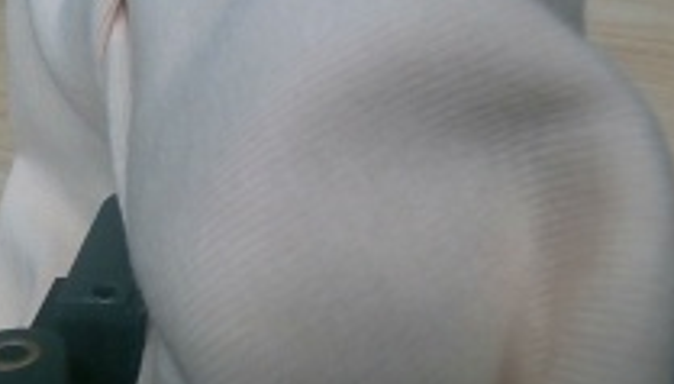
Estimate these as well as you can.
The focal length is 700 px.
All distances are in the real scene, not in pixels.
For the log: distance between the spot at (398, 214) and the spot at (498, 340)? Reply in plain English.
Answer: From the spot at (398, 214) to the spot at (498, 340) it is 0.5 inches.
Now find how far the pink cloth at (356, 204) is from the spot at (514, 82). Reply in plain English.
Answer: As the crow flies, the spot at (514, 82) to the pink cloth at (356, 204) is 0.7 inches.
Checking: how far is the spot at (511, 143) from my camera right now? Reply in plain English.
Answer: The range from the camera to the spot at (511, 143) is 2.5 inches.
How far does the pink cloth at (356, 204) lie from the point of view of this shot? Reply in plain English.
Answer: From the viewpoint of this photo, the pink cloth at (356, 204) is 2.3 inches away.
Work out how far the spot at (404, 133) is from the spot at (104, 269). Reply in plain English.
Answer: The direct distance between the spot at (404, 133) and the spot at (104, 269) works out to 1.8 inches.
What's the length of the vector from the spot at (511, 143) to the spot at (382, 133)? Reply in plain English.
Answer: The 3D distance between the spot at (511, 143) and the spot at (382, 133) comes to 0.4 inches.
Can you tell how far the spot at (514, 82) is from the camera? Reply in plain English.
Answer: In camera coordinates, the spot at (514, 82) has a depth of 2.5 inches.
Tell which is farther away: the spot at (382, 133) or the spot at (104, 269). Reply in plain English.
Answer: Between the spot at (382, 133) and the spot at (104, 269), the one lying at greater depth is the spot at (104, 269).
